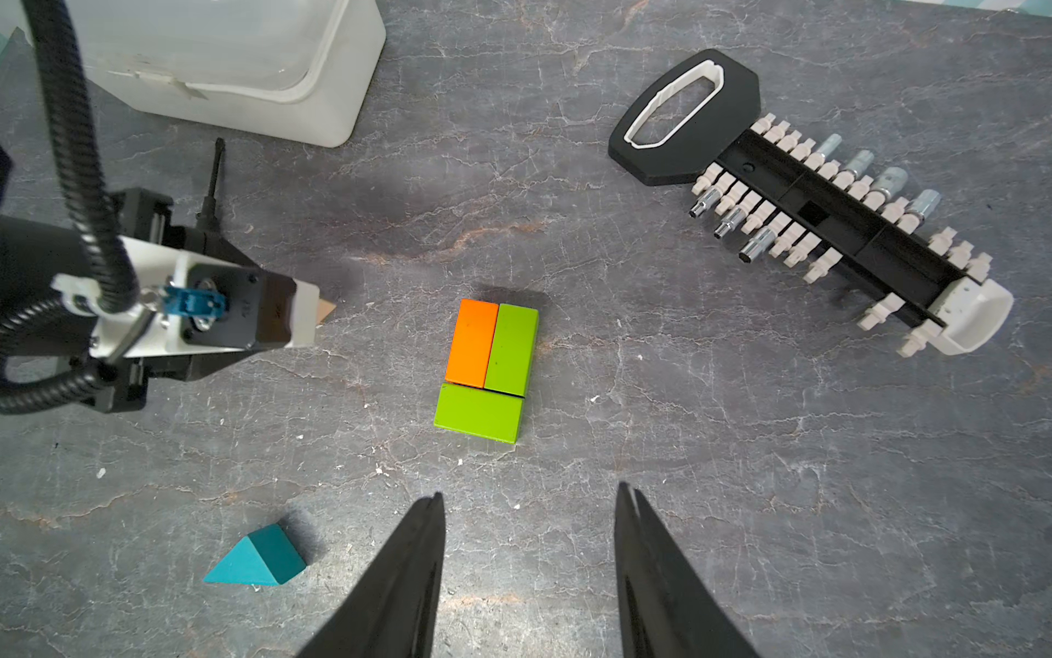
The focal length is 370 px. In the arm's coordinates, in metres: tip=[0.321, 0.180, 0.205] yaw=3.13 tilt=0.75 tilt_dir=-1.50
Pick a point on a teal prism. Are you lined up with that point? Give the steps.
Teal prism: pixel (264, 560)
Where the gripper would land, going straight down: (545, 468)
Error right in the image ≈ -0.194 m
Error up in the image ≈ -0.055 m
Image right, in the arm's axes = (cos(yaw), sin(yaw)) = (cos(3.13), sin(3.13)) = (-1.000, 0.012)
Image up, in the arm's axes = (-sin(yaw), cos(yaw)) = (-0.012, -1.000)
Move = error right × image right + error up × image up = -0.194 × (-1.000, 0.012) + (-0.055) × (-0.012, -1.000) = (0.195, 0.053) m
Target = tip + move = (0.321, 0.180) + (0.195, 0.053) = (0.516, 0.233) m
Distance to move = √(0.195² + 0.053²) = 0.202 m
Lined up (within 0.02 m)? 0.202 ≥ 0.02, so no
